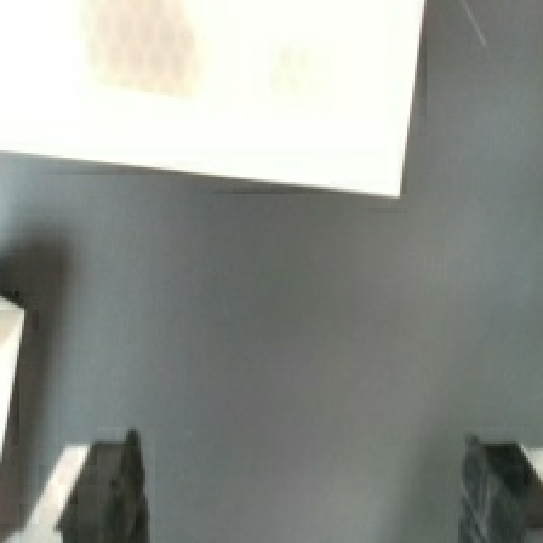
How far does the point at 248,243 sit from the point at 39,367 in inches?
3.36

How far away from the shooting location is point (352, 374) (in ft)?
0.552

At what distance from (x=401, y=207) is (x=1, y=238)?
0.496 feet

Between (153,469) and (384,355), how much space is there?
0.104 m

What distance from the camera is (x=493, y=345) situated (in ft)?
0.571

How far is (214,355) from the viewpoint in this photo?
0.519 ft

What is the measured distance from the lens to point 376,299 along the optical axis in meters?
0.162

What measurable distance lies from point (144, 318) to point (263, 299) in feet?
0.154

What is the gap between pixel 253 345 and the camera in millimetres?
160

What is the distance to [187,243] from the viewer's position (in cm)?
14.7

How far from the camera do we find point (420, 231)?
0.520 feet

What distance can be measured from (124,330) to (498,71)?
0.156 meters

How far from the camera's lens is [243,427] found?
16.7 centimetres

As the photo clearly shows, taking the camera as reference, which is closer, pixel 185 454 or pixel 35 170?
pixel 35 170

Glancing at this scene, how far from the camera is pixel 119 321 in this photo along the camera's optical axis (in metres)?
0.150

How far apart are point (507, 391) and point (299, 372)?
100mm

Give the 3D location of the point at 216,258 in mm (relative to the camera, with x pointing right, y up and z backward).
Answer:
(-23, 2, -150)

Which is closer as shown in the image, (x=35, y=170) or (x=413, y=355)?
(x=35, y=170)

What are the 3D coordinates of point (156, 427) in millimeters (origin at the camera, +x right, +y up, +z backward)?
(-50, -38, -162)

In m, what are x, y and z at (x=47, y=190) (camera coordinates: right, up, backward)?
(-0.081, 0.015, -0.137)
